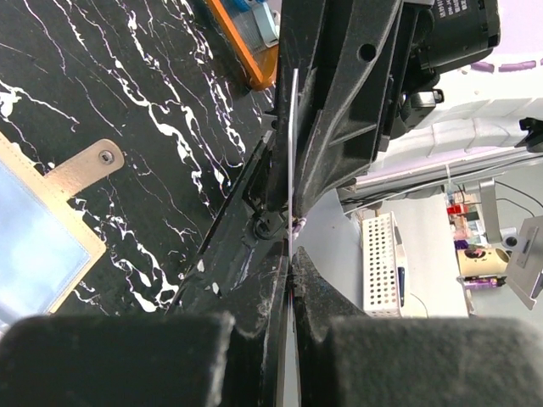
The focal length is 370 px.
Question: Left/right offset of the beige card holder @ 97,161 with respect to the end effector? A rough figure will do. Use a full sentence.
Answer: For the fingers to line up with the beige card holder @ 97,161, the hand should shift 13 centimetres left.

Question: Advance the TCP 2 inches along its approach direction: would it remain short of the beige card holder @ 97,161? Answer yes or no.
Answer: yes

